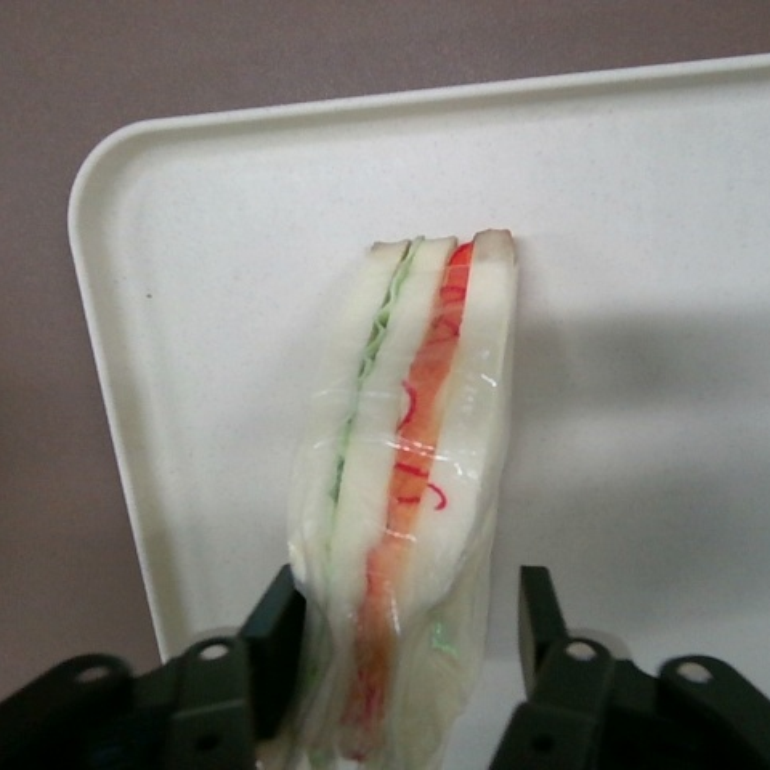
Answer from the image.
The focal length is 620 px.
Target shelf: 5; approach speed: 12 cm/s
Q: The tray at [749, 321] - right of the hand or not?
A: Yes
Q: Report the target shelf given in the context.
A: Shelf 5
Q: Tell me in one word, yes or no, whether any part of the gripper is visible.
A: Yes
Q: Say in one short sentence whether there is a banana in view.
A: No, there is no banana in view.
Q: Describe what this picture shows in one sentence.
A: A plastic-wrapped sandwich with green and orange-red fillings lies on an off-white tray, with black gripper jaws at the bottom edge.
